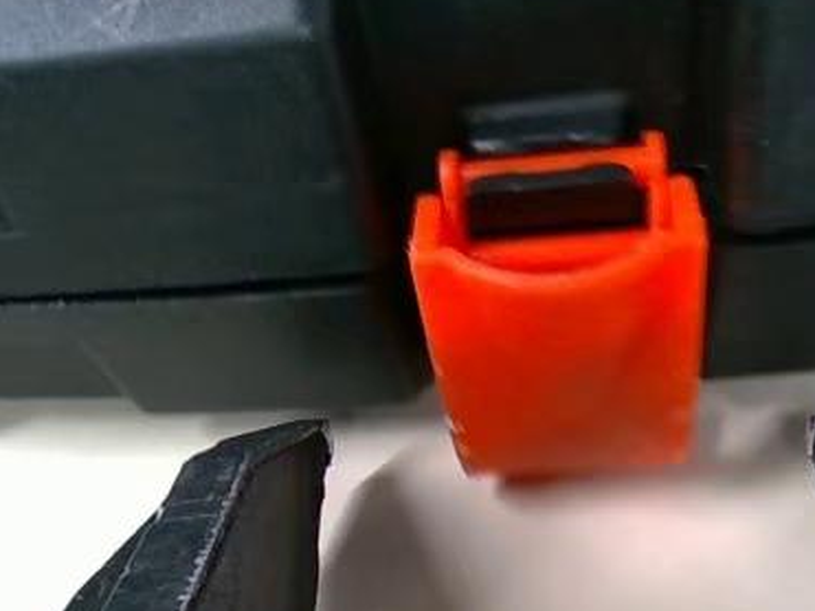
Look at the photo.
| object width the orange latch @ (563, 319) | 2.9 cm. |
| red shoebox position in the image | Not visible. |
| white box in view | 0. |
